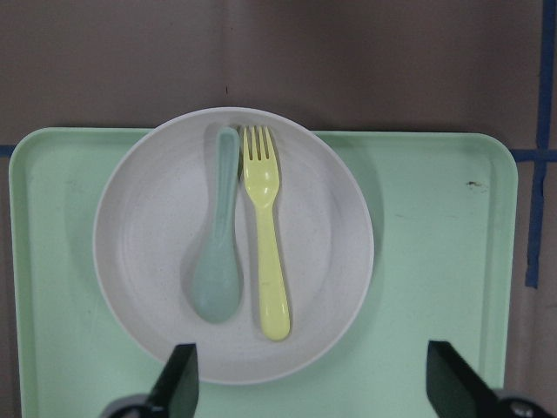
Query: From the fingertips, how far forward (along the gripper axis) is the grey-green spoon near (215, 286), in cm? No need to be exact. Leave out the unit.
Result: 15
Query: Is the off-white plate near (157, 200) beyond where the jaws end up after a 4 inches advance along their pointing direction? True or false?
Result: true
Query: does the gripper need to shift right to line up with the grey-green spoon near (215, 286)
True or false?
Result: false
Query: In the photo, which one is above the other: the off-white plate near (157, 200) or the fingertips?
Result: the off-white plate near (157, 200)
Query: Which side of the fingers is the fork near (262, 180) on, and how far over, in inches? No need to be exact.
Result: 1 to the left
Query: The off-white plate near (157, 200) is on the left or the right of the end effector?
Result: left
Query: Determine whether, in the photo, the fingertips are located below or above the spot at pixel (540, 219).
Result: below
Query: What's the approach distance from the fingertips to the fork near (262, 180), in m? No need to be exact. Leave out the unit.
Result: 0.14
